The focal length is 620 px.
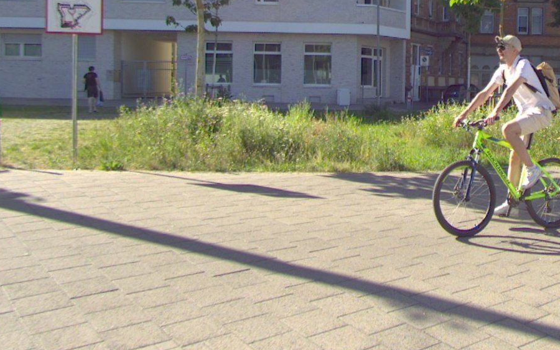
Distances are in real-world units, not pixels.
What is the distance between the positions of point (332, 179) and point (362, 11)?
2656 centimetres

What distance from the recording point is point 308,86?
3449cm

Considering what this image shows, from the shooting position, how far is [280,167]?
9147 mm

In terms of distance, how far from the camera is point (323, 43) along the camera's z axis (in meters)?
34.3

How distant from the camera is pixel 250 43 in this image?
34605 millimetres

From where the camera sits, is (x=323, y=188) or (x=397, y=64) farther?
(x=397, y=64)

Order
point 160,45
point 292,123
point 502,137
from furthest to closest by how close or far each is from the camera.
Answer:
point 160,45, point 292,123, point 502,137

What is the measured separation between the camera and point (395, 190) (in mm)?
7550

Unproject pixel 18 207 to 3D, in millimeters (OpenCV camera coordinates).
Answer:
(-2491, 269, 6612)

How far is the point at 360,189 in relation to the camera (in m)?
7.50

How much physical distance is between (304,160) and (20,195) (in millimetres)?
3948

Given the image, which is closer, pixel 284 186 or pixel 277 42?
pixel 284 186

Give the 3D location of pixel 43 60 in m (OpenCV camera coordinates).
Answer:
(-12.88, -6.23, 36.34)

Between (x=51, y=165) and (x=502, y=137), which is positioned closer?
(x=502, y=137)

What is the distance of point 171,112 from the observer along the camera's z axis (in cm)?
1165

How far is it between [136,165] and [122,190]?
1.95 m

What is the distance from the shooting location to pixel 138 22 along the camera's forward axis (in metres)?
34.7

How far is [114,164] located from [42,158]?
1.30 meters

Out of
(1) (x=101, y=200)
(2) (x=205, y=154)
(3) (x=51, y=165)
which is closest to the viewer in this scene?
(1) (x=101, y=200)

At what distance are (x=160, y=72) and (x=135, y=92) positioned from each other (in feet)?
14.8

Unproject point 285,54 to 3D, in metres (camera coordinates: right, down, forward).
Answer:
(0.32, -6.46, 34.40)

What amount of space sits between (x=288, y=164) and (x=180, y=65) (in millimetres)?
27230

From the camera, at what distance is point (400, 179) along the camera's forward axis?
8.25 metres
